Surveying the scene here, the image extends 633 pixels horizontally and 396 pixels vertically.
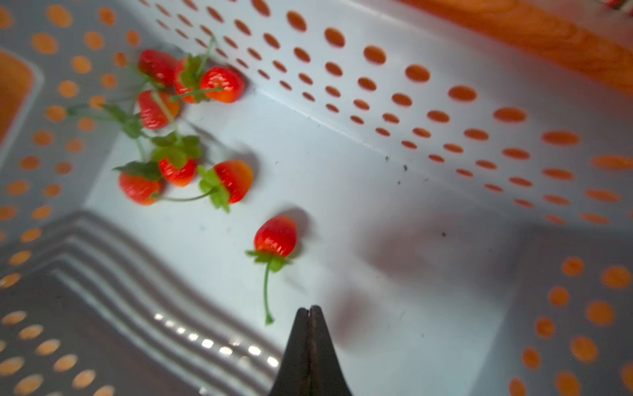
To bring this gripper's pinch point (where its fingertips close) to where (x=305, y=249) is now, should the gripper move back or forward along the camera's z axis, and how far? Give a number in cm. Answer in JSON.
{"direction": "forward", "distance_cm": 4.6}

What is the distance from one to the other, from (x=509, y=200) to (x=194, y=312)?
0.193m

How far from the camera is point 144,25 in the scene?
14.4 cm

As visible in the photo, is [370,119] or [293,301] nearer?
[370,119]

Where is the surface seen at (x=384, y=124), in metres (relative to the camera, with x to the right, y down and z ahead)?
(0.037, -0.032, 0.110)

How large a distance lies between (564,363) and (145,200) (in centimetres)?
22.8

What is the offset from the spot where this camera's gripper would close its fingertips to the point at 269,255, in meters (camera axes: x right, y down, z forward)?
(-0.024, -0.018, 0.032)

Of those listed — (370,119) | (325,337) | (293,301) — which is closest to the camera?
(325,337)

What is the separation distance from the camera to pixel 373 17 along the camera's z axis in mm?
63

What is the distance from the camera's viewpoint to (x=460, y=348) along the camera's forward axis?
12.5 cm

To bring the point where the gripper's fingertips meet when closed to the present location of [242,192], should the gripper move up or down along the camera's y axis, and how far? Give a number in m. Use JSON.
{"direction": "up", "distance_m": 0.051}

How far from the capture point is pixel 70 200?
0.152 meters

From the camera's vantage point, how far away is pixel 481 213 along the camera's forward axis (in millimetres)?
129

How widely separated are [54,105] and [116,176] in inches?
1.99

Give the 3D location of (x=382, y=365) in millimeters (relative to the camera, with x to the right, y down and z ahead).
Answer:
(42, 93, 129)

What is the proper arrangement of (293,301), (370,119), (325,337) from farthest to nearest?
(293,301), (370,119), (325,337)

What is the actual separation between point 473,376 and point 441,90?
0.143m

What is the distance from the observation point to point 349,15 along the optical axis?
0.066 m

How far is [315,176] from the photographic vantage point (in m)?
0.144

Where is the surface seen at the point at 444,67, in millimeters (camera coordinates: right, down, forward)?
(40, -35, 65)

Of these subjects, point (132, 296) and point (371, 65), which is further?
point (132, 296)

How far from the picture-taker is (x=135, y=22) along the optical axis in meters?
0.139

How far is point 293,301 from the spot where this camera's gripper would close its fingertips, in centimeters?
4.7

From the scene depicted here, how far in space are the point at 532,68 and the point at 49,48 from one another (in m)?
0.202

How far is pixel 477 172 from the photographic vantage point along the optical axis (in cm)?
10.5

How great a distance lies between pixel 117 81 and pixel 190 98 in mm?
48

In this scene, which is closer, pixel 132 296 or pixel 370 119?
pixel 370 119
